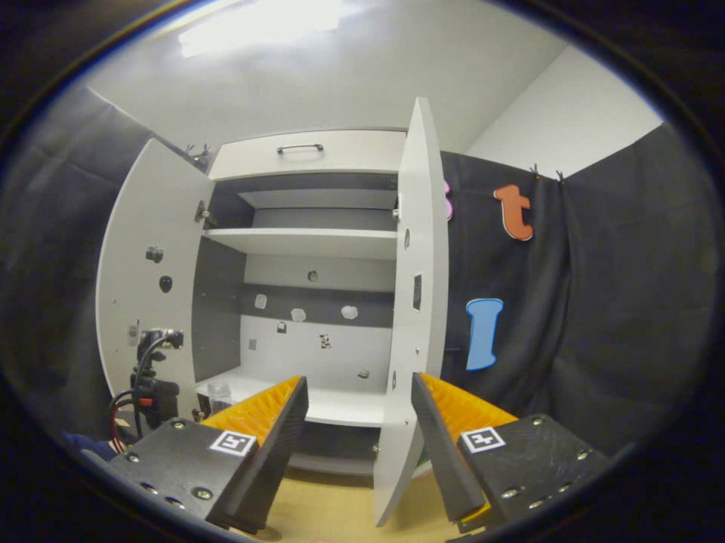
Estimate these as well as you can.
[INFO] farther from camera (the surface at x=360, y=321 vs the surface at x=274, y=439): surface at x=360, y=321
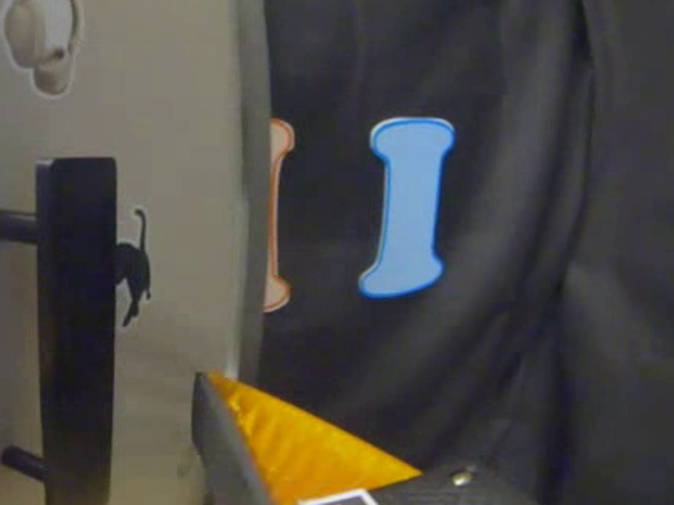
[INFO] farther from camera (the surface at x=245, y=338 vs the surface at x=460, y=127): surface at x=460, y=127
